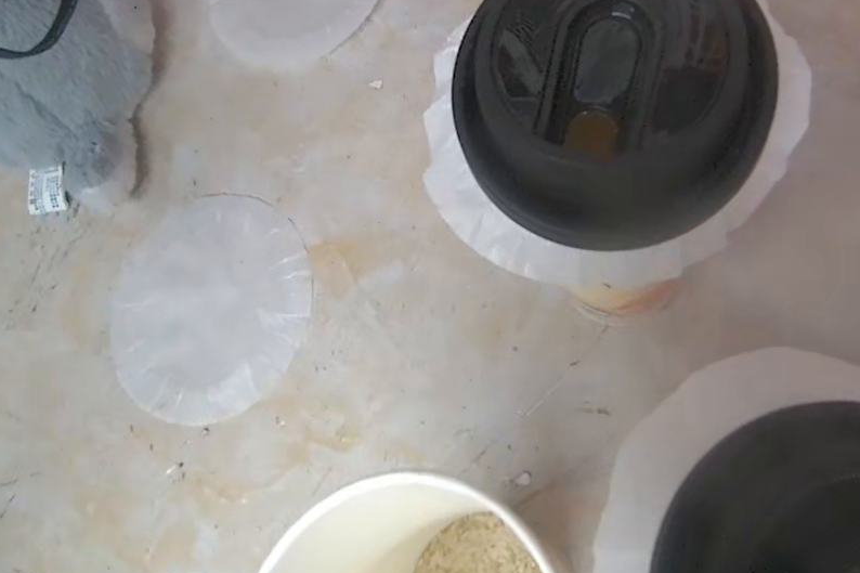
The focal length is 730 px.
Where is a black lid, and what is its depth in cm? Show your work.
Location: (612, 89)
Edges: (453, 90), (776, 90)
Size in pixels = 776 - 453 = 323 px
Actual size ≈ 8.7 cm
Depth = focal length × actual size / size in pixels = 730 × 8.7 / 323 = 19.7 cm
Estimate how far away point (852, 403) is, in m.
0.17
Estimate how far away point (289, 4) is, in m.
0.45
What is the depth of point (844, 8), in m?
0.39
